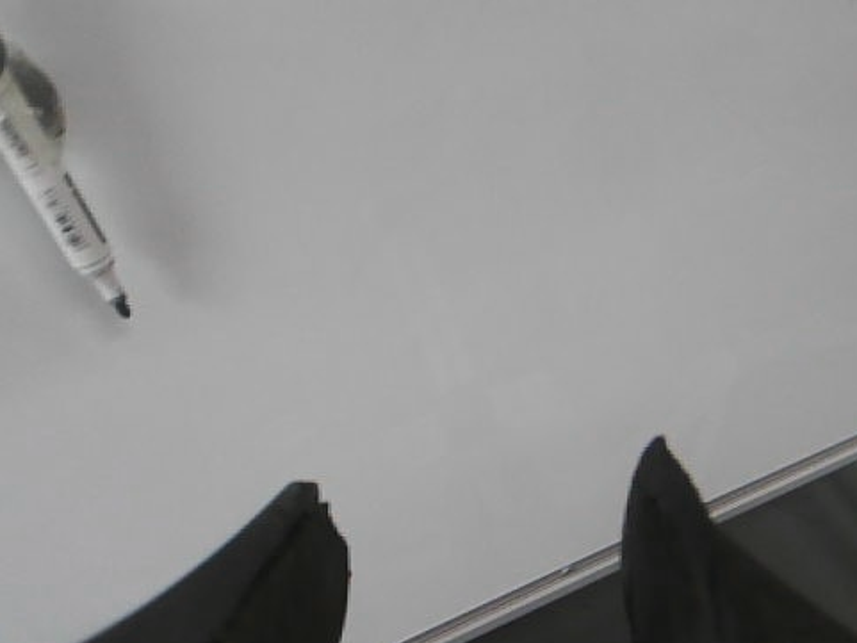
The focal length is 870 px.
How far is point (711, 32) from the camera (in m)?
0.41
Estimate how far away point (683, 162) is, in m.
0.43
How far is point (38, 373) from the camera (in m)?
0.34
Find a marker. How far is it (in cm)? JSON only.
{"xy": [9, 95], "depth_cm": 28.9}
